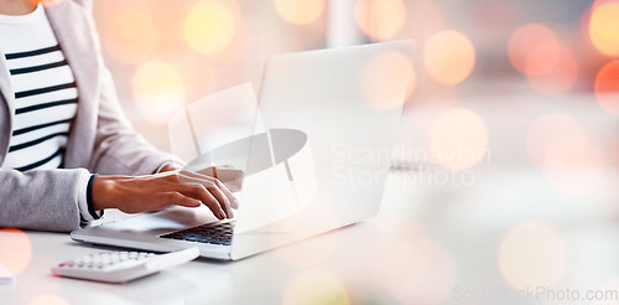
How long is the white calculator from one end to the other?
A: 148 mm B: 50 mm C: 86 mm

A

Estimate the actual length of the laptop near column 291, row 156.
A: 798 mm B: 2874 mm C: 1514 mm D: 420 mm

D

